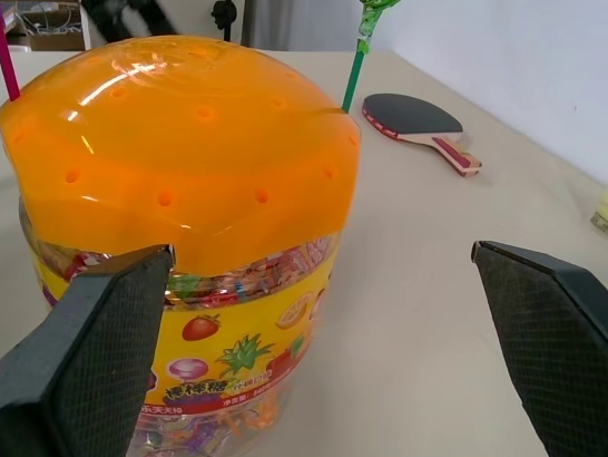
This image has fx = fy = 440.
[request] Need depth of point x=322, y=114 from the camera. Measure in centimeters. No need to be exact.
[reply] 17 cm
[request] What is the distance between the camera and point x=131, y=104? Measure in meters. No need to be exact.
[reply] 0.15 m
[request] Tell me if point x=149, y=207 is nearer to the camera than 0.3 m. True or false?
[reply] true
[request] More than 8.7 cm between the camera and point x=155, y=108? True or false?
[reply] true
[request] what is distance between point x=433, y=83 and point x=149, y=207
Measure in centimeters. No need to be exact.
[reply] 82 cm
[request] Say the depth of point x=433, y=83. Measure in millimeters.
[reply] 839 mm
